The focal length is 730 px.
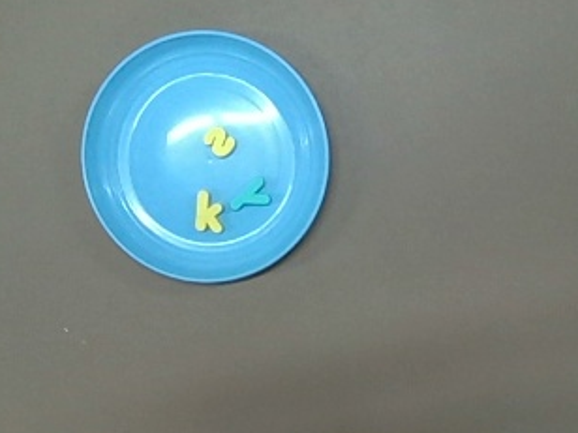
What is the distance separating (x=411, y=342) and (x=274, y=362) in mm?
117

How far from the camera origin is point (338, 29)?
598 millimetres

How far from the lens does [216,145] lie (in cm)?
59.8

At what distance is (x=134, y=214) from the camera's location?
1.965 feet

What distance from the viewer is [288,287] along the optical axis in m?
0.61

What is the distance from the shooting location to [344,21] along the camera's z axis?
1.961ft

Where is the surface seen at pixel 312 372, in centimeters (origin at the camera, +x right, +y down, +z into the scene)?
(2.0, 13.2, 60.7)

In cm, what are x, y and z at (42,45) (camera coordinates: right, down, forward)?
(-20.1, -13.8, 61.0)

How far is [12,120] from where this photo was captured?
613 millimetres

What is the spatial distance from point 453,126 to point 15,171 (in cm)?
36.3

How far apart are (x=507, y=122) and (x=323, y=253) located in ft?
0.60

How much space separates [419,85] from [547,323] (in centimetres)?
22.3

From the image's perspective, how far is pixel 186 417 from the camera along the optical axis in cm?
61.4

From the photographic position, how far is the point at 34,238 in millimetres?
616

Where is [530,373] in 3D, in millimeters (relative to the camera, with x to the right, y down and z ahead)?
(203, 133, 599)

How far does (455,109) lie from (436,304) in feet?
0.53

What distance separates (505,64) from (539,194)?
10.8 cm

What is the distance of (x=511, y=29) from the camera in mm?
591
